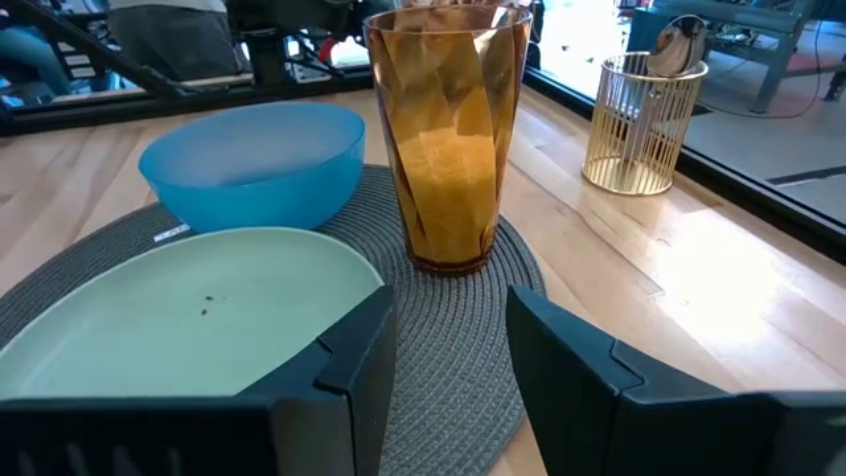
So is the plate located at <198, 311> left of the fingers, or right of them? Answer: left
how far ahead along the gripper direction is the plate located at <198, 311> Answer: ~0.145 m
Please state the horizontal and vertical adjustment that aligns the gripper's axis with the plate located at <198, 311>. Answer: left by 0.155 m and down by 0.084 m
